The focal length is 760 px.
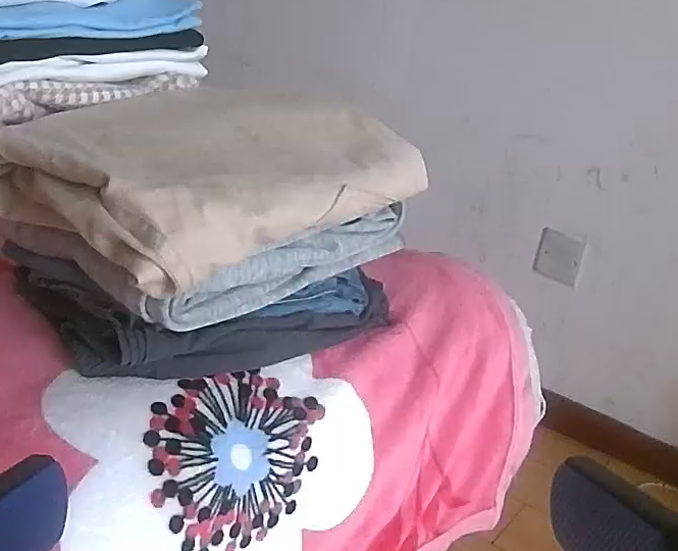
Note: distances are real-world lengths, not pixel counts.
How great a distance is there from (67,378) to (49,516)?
343mm

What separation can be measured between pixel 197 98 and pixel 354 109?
119 millimetres

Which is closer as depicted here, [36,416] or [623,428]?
[36,416]

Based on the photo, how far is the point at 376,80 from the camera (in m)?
1.44

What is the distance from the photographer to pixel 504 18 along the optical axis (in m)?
1.26

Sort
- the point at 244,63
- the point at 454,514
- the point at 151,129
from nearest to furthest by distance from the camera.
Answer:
the point at 151,129 → the point at 454,514 → the point at 244,63

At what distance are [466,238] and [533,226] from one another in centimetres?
13.9

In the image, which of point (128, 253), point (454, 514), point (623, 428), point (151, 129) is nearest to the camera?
point (128, 253)

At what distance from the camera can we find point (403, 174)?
0.52 m

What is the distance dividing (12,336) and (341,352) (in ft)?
0.74

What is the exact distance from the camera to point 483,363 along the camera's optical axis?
601 millimetres

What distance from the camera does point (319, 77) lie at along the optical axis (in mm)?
1518

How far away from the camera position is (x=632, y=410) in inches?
51.03

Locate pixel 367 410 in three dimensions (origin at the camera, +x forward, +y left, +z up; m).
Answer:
(0.511, -0.020, -0.091)

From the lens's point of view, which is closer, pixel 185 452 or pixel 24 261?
pixel 185 452

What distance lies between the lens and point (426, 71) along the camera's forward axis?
54.29 inches

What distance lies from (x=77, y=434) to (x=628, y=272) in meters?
1.07

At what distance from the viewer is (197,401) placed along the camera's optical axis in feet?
1.43

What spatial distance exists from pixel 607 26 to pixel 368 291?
84.2 centimetres

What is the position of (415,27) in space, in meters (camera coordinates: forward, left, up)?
(1.368, -0.144, 0.463)

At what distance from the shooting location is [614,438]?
1.32m

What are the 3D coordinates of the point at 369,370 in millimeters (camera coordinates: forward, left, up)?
(528, -21, -66)

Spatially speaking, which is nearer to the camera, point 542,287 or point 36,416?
point 36,416
